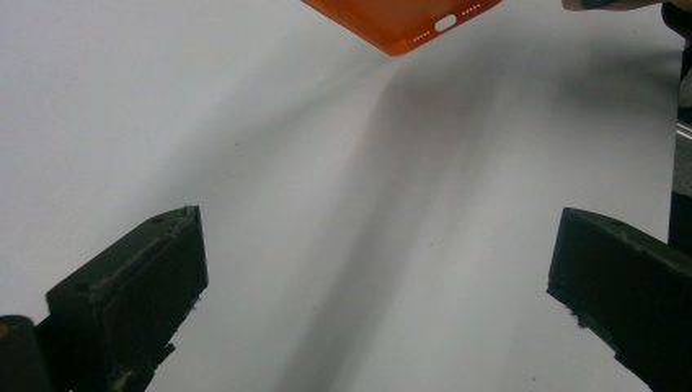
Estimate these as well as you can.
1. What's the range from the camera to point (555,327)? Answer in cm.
The camera is 18.9cm from point (555,327).
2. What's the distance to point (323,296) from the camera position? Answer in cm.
About 18.0cm from the camera.
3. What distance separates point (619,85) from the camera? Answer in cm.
27.3cm or so.
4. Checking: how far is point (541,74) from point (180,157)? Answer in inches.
Looks like 10.3in.
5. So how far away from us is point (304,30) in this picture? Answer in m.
I'd say 0.255m.
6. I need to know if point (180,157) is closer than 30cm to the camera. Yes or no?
Yes
